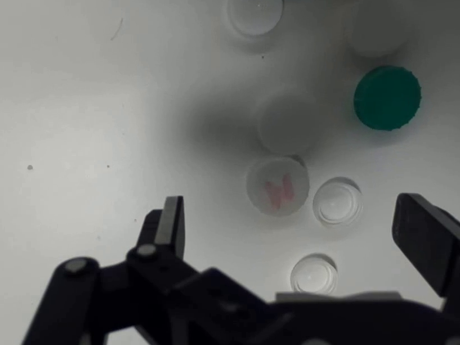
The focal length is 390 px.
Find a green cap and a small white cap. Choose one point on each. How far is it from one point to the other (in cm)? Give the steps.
Green cap: pixel (388, 98), depth ≈ 23.8 cm
Small white cap: pixel (337, 203), depth ≈ 25.7 cm
Difference across the image ≈ 7.1 cm
Depth difference = 25.7 - 23.8 = 1.9 cm
Total distance = √(difference across the image² + depth difference²) = √(7.1² + 1.9²) = 7.3 cm
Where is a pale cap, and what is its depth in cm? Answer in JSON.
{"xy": [289, 122], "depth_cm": 24.1}
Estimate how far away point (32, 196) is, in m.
0.233
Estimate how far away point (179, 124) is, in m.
0.234
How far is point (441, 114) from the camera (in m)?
0.253
